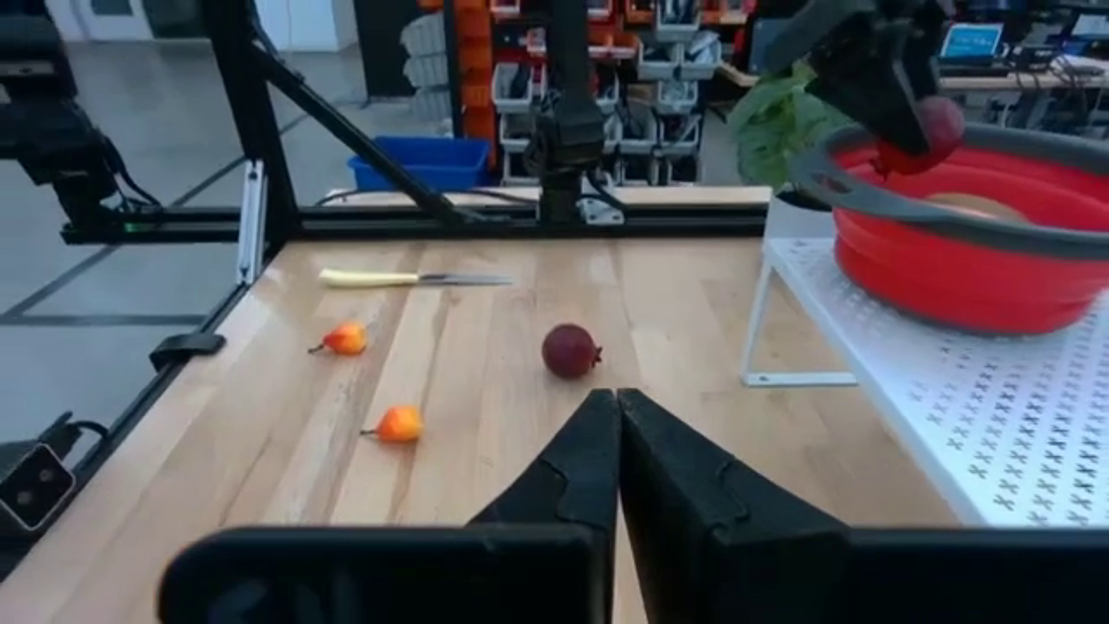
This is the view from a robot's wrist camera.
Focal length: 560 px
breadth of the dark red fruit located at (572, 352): 2 inches.
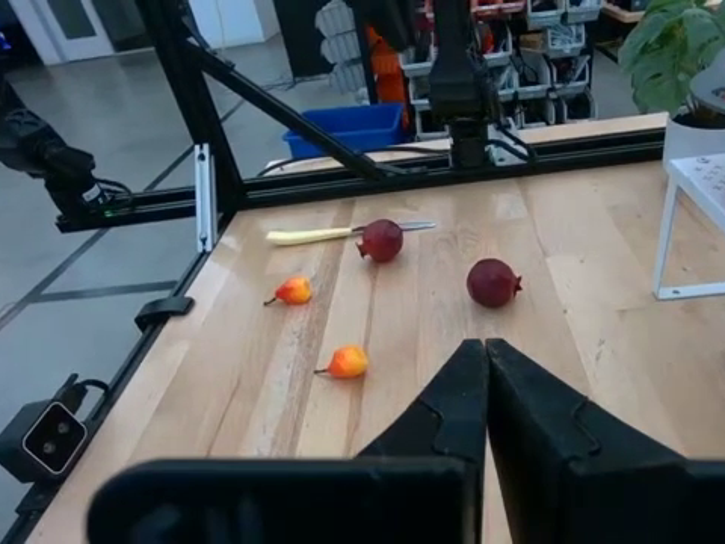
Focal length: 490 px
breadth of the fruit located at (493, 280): 2 inches.
